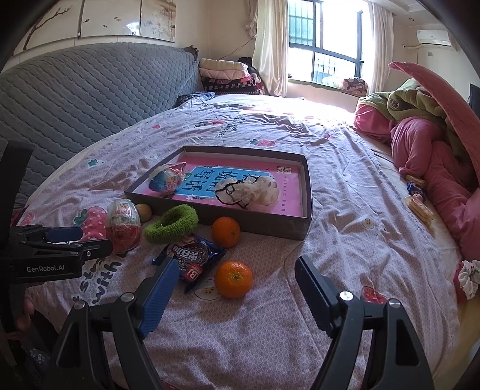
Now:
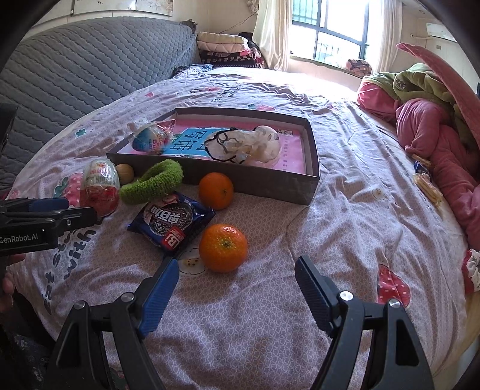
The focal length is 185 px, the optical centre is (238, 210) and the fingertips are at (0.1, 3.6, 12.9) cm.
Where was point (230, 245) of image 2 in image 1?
[239, 277]
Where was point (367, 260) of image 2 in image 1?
[352, 285]
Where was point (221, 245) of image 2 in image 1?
[232, 278]
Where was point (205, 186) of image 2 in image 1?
[217, 229]
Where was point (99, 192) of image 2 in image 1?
[125, 230]
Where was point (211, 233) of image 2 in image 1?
[224, 269]
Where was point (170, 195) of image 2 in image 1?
[188, 237]
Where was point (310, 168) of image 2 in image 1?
[305, 208]
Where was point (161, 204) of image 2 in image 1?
[181, 244]
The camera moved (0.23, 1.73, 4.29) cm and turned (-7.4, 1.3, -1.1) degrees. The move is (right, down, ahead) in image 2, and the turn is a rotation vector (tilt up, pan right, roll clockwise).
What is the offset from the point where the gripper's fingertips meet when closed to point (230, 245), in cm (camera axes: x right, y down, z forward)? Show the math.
In image 1: (239, 277)
Lens distortion: small
With the camera's turn undone = (239, 277) rotated by (7.4, -1.3, 1.1) degrees = (234, 251)
Shift in y = 251 − 245 = 6 px, too small to triangulate
Depth ≈ 14.0 cm
Right of the camera = (x − centre x) × depth ÷ focal length = (230 − 238) × 14.0 ÷ 185 = -0.6 cm
Down from the camera = (y − centre y) × depth ÷ focal length = (245 − 210) × 14.0 ÷ 185 = 2.6 cm
Offset = (right, down, depth) − fingertips = (-0.6, 2.6, 14.0) − (0.1, 3.6, 12.9) = (-0.7, -1.0, 1.1) cm
Would the fingertips close on that exact spot? maybe
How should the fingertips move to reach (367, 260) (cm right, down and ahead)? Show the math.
In image 1: (352, 285)
Lens distortion: too large to triangulate
Depth ≈ 13.9 cm
Right of the camera ≈ 12.3 cm
Down from the camera ≈ 4.8 cm
Offset = (right, down, depth) − fingertips = (12.3, 4.8, 13.9) − (0.1, 3.6, 12.9) = (12.2, 1.2, 1.0) cm
Would the fingertips close on that exact spot? no
